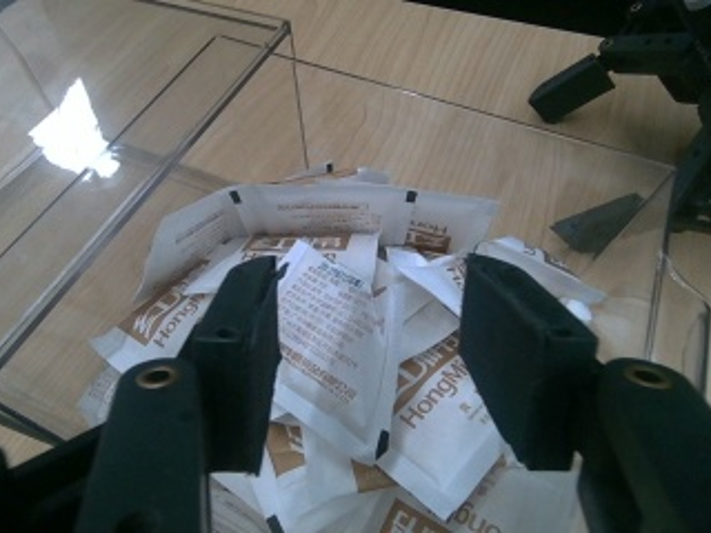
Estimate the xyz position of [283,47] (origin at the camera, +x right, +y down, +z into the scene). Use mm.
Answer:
(-27, -80, 175)

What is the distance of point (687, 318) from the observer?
0.440 ft

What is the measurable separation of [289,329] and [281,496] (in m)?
0.049

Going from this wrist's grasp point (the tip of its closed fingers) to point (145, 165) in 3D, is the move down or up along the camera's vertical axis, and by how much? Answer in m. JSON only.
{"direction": "up", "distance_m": 0.041}

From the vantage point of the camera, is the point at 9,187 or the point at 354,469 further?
the point at 9,187

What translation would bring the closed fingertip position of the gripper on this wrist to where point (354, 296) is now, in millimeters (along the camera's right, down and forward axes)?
(-2, 2, 45)

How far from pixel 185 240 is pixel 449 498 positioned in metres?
0.123

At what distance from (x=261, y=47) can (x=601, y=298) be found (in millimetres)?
145

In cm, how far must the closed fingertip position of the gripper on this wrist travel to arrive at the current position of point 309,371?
4.2

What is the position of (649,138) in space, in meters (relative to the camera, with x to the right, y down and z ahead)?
(0.173, -0.076, 0.297)

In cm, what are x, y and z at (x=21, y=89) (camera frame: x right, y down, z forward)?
(-21.7, -11.5, 29.6)

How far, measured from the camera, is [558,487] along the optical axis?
139 millimetres

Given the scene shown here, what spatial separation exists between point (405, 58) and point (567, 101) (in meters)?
0.115

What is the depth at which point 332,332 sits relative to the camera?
0.491 ft

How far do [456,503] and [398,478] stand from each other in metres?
0.016

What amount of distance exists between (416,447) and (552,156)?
0.105 m

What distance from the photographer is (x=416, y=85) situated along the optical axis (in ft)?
1.071

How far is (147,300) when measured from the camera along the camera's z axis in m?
0.179

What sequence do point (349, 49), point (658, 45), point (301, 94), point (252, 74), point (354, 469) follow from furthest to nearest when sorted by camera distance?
point (349, 49) → point (658, 45) → point (301, 94) → point (252, 74) → point (354, 469)

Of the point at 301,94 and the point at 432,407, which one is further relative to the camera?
the point at 301,94

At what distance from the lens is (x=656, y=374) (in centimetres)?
7.1

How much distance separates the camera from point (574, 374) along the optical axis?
7.3cm

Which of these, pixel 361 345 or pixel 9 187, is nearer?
pixel 361 345

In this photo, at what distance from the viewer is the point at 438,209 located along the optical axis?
0.187m

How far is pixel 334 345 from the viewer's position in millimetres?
147

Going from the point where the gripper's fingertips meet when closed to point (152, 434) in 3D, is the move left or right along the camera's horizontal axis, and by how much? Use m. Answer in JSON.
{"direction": "left", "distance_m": 0.025}

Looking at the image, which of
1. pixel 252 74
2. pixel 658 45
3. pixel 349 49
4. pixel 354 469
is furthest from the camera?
pixel 349 49
